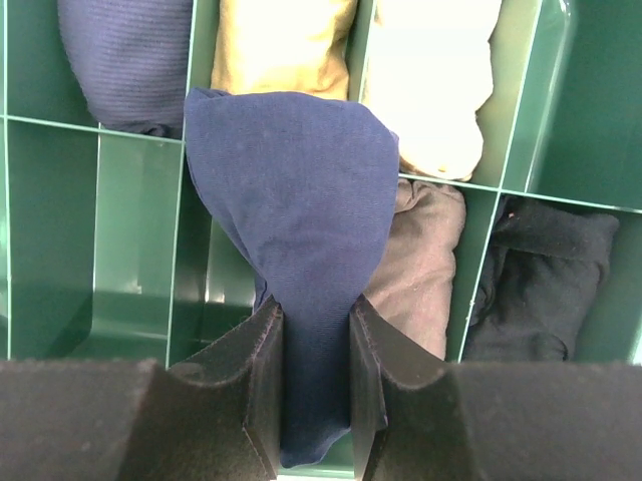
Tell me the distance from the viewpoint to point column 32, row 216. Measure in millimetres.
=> approximately 152 millimetres
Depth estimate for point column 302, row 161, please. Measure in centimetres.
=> approximately 12.1 centimetres
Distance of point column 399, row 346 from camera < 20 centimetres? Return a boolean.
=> true
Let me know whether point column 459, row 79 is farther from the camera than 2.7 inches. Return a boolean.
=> true
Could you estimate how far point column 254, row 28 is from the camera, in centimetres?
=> approximately 14.4 centimetres
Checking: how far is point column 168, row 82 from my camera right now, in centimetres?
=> approximately 14.5 centimetres
